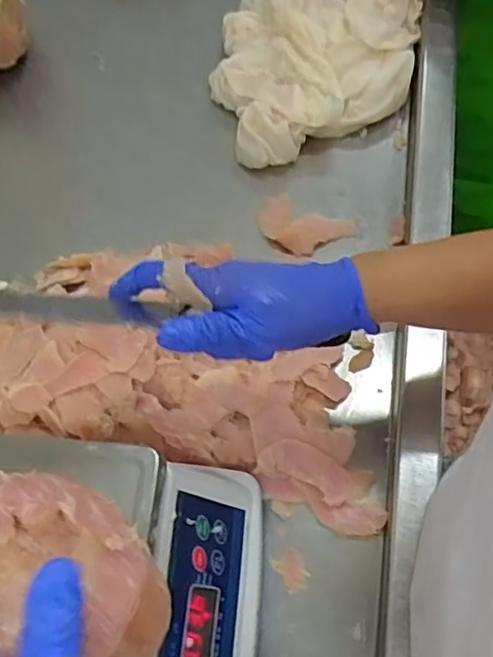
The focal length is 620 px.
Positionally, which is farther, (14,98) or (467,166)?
(467,166)

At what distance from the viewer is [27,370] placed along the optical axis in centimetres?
54.3

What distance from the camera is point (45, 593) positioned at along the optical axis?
24.3 cm

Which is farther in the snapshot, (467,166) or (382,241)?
(467,166)

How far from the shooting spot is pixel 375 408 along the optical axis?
55.6 centimetres

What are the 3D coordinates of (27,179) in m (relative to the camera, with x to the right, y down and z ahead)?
(-0.248, -0.164, 0.765)

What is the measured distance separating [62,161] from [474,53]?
20.57 inches

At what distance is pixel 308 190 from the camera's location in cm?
66.4

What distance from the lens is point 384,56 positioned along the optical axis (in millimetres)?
685

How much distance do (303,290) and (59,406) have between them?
0.23 meters

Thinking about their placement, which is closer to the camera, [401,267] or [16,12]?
[401,267]

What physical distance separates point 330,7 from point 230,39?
0.414 feet

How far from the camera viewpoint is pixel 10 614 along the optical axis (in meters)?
0.28

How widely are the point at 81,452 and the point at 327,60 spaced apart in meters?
0.49

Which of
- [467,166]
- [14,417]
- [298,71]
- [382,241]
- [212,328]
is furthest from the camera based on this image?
[467,166]

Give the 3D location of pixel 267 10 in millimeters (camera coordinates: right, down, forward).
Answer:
(27, -341, 733)

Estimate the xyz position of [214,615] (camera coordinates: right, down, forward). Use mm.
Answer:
(-23, 209, 429)

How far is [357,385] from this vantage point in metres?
0.56

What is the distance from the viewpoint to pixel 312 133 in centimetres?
68.8

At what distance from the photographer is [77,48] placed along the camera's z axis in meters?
0.82

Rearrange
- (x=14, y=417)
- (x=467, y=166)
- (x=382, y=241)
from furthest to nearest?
(x=467, y=166), (x=382, y=241), (x=14, y=417)

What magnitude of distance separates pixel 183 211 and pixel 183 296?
0.30 m

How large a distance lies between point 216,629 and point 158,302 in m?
0.24
